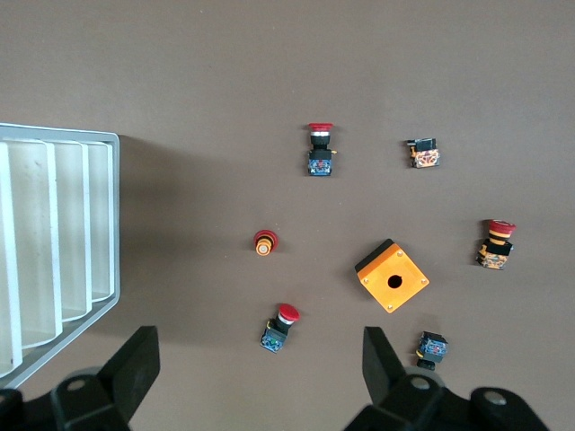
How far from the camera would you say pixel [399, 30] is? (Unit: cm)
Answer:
50.5
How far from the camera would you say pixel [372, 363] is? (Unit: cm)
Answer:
13.3
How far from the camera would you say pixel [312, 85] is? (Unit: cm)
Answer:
52.4
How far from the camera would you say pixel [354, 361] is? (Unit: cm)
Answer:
61.7
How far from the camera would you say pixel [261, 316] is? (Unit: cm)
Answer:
60.4
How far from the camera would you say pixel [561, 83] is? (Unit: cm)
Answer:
51.5
